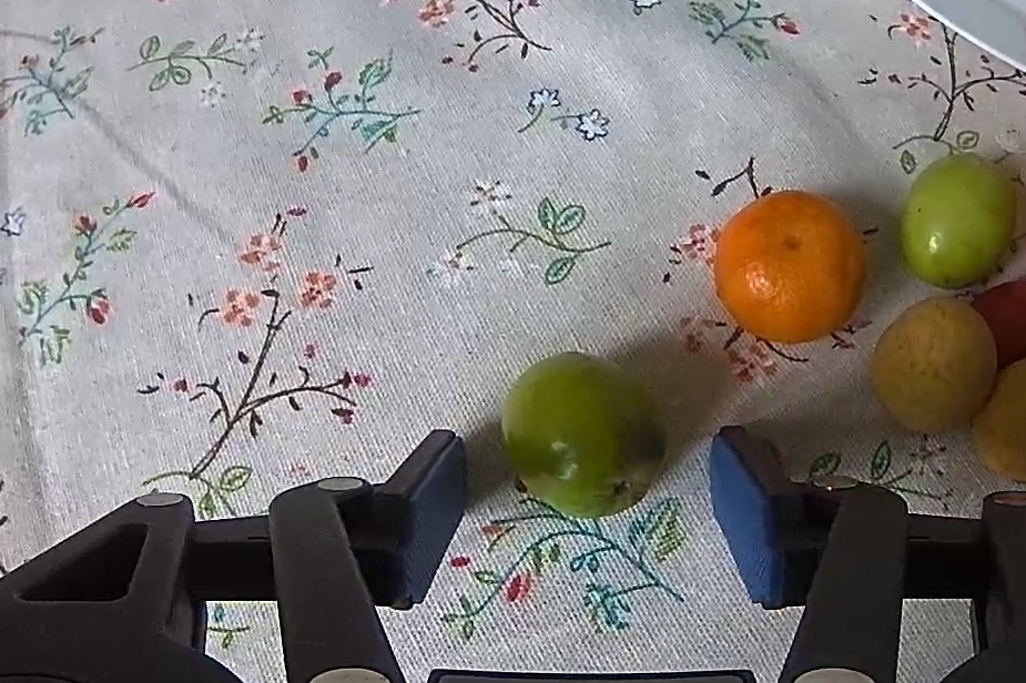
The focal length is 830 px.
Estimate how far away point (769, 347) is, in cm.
18.0
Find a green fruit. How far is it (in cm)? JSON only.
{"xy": [580, 432], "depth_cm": 13.6}
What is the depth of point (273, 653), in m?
0.143
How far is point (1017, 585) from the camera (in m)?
0.072
